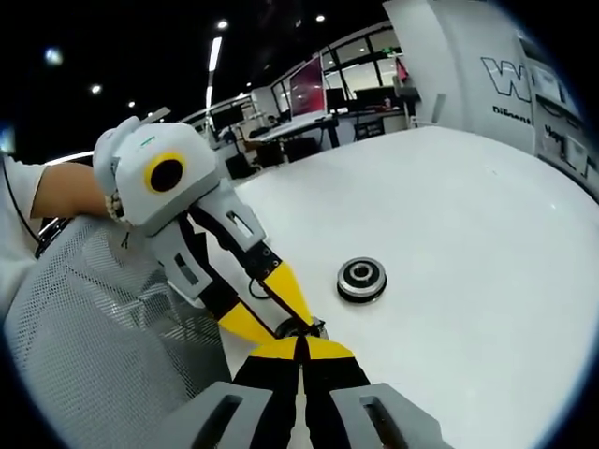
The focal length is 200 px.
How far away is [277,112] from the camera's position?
3959mm

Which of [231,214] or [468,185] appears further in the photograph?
[468,185]

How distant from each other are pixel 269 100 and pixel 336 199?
482.9 centimetres

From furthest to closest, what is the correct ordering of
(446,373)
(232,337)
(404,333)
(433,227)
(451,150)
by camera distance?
1. (451,150)
2. (433,227)
3. (232,337)
4. (404,333)
5. (446,373)

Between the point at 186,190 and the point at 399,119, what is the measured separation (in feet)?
7.518

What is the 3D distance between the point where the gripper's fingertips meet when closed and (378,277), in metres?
0.069

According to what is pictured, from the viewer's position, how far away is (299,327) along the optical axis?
13.5 centimetres

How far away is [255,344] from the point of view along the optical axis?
15.0 cm

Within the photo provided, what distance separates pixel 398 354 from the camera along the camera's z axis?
0.112 meters

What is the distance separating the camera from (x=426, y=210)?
220 millimetres

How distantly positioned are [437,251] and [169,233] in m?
0.241

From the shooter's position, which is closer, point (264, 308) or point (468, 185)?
point (264, 308)

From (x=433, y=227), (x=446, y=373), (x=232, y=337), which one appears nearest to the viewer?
(x=446, y=373)

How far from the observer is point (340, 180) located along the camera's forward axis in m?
0.357

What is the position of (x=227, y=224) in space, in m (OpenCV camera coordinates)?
(-0.054, -0.010, 0.138)

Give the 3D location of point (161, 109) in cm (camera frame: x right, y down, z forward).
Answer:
(-295.4, -267.5, 271.6)

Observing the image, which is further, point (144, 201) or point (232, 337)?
point (232, 337)

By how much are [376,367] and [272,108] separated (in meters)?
5.008

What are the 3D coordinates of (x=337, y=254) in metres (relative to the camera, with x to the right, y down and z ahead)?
(0.037, 0.019, 0.208)

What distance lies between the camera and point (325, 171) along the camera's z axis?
1.370 feet

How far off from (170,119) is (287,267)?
504.3 centimetres

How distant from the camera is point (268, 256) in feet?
0.447

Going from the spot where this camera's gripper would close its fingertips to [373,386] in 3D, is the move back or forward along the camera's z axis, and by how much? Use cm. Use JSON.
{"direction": "back", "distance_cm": 7.4}

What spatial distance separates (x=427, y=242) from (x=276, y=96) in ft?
16.463

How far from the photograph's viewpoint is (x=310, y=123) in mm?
555

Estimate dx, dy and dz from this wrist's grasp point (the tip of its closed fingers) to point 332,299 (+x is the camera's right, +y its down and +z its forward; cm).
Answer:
(2.3, -0.7, 4.1)

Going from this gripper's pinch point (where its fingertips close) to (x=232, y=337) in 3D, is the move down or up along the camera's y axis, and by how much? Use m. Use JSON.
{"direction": "down", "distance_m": 0.031}
